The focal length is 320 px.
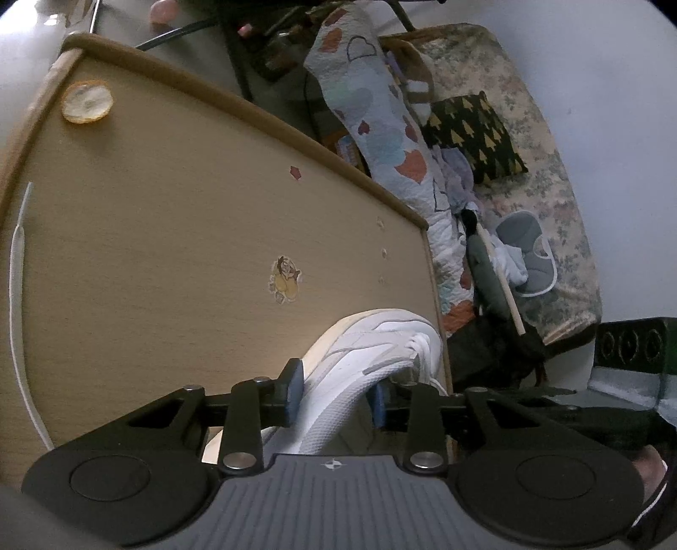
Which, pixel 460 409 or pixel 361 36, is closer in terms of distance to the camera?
pixel 460 409

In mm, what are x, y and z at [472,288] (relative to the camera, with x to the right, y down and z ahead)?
(391, -11, 833)

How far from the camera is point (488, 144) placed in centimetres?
101.7

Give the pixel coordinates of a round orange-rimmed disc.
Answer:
(87, 103)

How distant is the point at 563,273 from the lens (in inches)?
40.82

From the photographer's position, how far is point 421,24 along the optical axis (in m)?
1.179

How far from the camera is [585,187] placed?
0.970 metres

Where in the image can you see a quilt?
(381, 118)

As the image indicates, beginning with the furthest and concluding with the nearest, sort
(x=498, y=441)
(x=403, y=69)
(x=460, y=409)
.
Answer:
(x=403, y=69), (x=460, y=409), (x=498, y=441)

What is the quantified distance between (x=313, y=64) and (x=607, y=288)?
145.7 centimetres

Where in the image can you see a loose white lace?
[17, 296]

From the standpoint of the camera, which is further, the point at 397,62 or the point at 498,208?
the point at 498,208

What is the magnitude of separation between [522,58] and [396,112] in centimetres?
90.3

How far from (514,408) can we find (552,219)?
1.300 meters

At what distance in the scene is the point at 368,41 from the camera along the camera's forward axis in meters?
0.807

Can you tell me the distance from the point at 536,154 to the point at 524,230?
0.348 m

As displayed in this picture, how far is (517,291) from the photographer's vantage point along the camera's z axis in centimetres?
106.0

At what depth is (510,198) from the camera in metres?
1.084

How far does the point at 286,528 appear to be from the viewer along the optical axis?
41 millimetres

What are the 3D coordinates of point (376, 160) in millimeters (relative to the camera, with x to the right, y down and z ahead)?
(125, -372, 840)
